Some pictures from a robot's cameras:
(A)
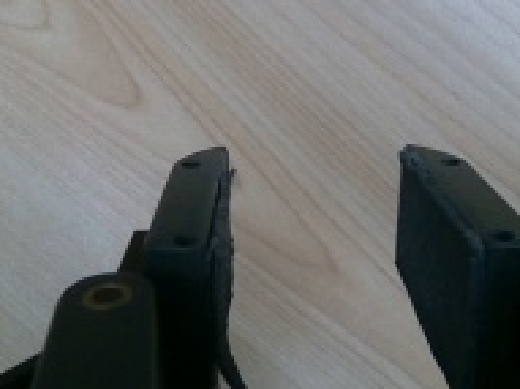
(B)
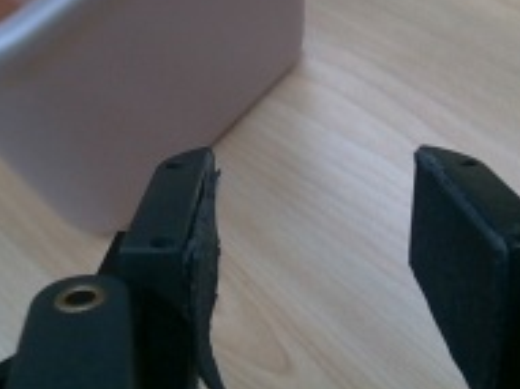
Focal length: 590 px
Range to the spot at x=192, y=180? 93 millimetres.
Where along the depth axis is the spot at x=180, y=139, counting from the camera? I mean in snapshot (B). 248 millimetres.
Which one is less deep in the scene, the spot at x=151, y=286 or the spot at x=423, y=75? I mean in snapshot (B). The spot at x=151, y=286.
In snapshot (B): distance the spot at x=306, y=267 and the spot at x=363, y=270 24 millimetres.
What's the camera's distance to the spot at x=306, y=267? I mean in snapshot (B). 252 millimetres.
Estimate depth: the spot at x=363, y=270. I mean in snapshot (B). 250 millimetres.
